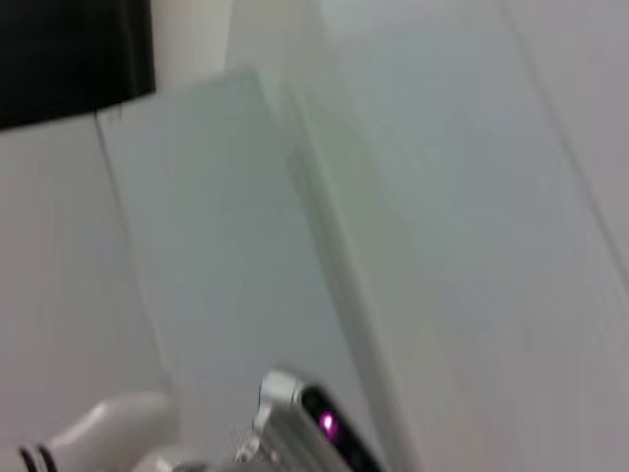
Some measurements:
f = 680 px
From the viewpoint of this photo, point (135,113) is 1.410 m away.
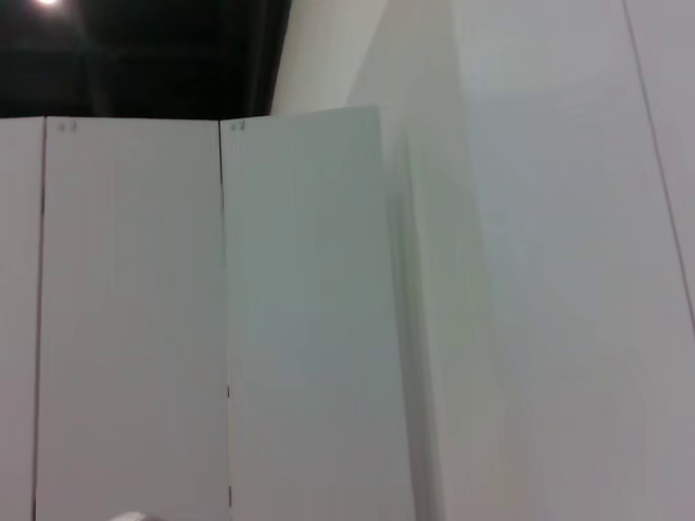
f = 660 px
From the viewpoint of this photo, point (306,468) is 1.281 m away.
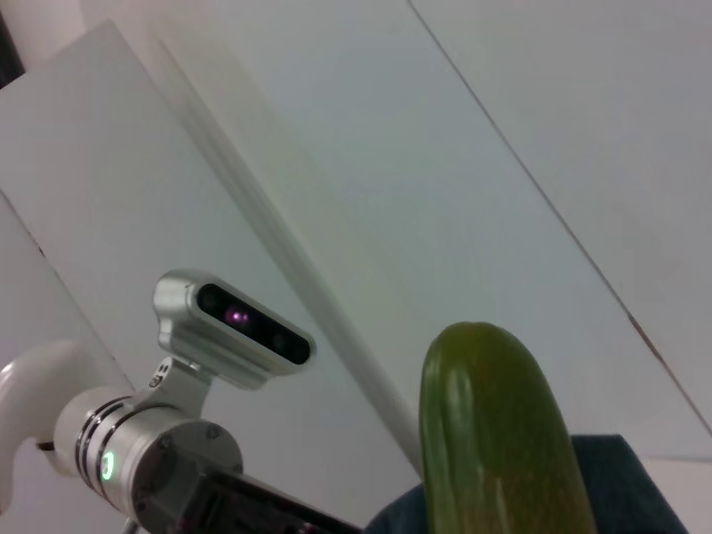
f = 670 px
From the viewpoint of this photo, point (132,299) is 1.269 m away.
